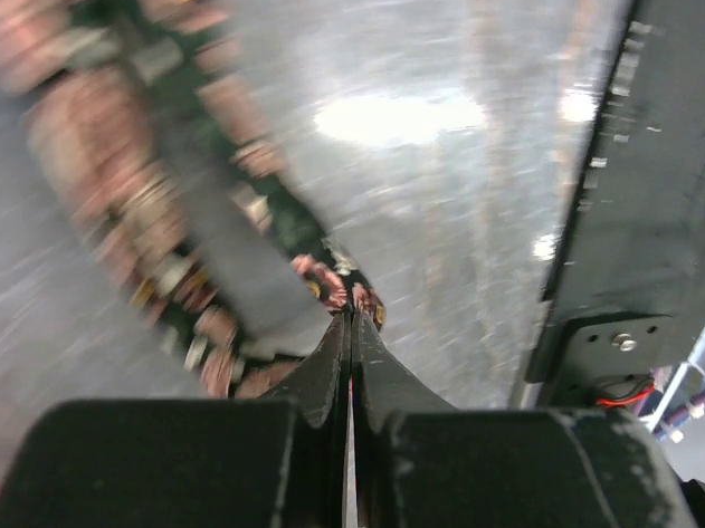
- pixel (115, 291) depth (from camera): 188 mm
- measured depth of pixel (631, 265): 237 mm
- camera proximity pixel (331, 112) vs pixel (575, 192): pixel (331, 112)
